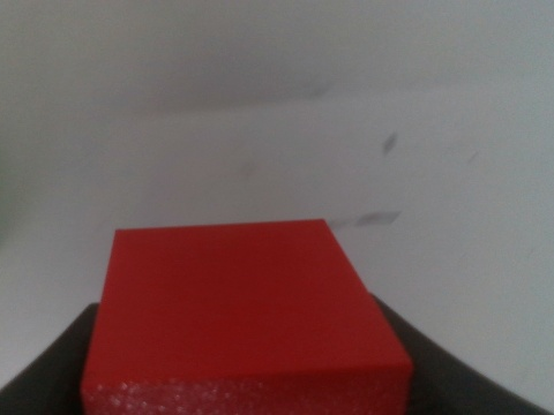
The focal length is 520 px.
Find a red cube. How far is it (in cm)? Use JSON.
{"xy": [238, 311], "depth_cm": 8.7}
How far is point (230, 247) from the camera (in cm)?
11.0
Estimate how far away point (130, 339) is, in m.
0.083
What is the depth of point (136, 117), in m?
0.174
